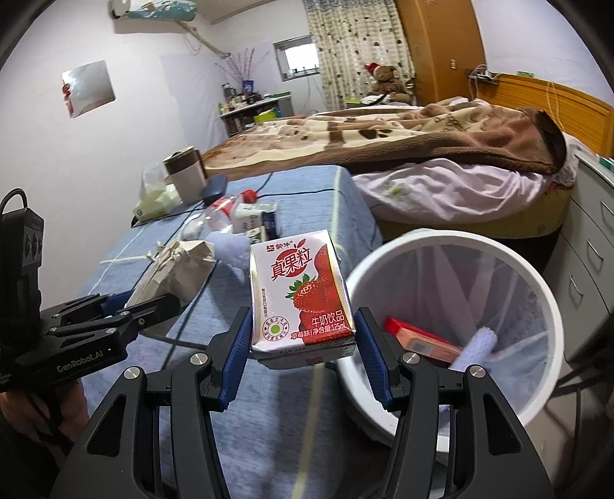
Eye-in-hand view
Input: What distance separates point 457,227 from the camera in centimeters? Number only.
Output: 54.0
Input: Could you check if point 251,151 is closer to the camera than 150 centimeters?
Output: Yes
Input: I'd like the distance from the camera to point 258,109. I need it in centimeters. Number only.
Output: 229.6
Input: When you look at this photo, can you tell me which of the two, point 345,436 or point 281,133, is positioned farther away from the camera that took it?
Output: point 281,133
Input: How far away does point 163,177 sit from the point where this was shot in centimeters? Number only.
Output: 53.1
